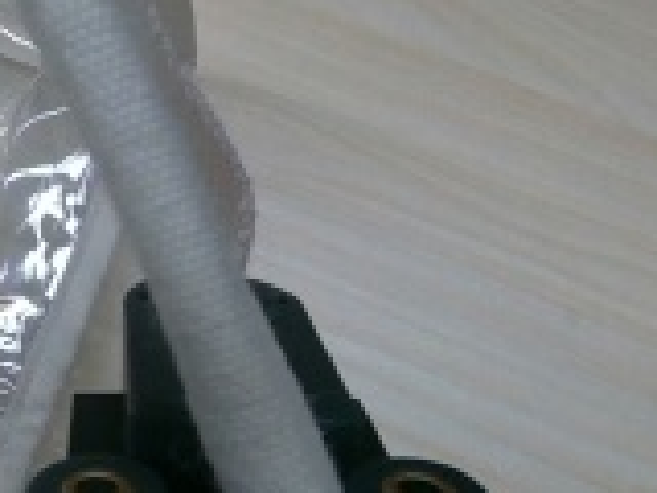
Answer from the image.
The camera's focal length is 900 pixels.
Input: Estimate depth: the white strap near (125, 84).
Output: 7.1 cm, roughly.
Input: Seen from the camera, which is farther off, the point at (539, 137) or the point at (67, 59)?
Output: The point at (539, 137) is the farther one.
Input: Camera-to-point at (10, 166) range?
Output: The depth is 25.0 cm.
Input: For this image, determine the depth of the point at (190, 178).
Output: Its depth is about 7.3 cm.
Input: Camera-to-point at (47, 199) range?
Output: Its depth is about 24.8 cm.
